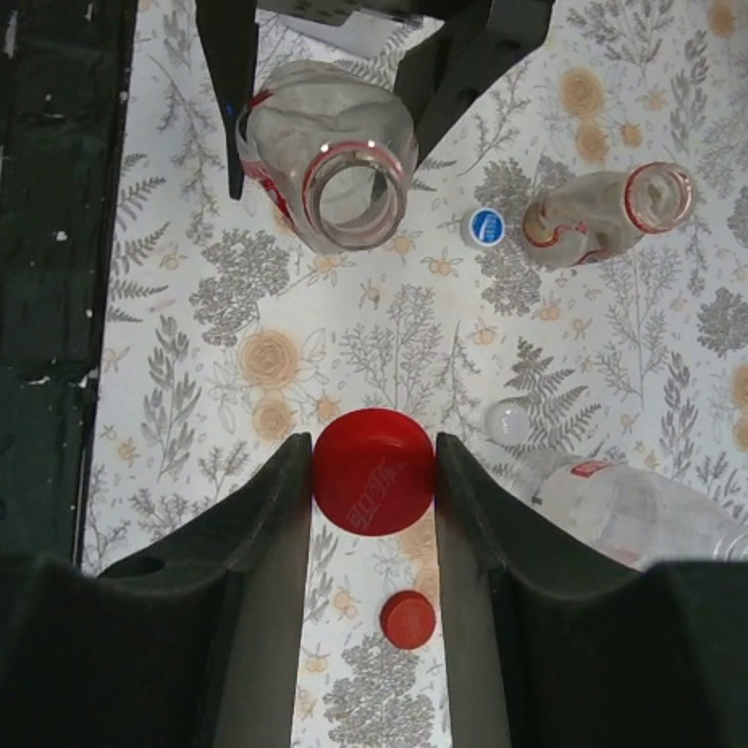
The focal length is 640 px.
**What would the camera-frame (x right, y down, z forward) coordinates of the labelled bottle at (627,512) be, in centimetres, if you shifted the origin to the gripper's fingertips?**
13.6, 6.1, 19.7

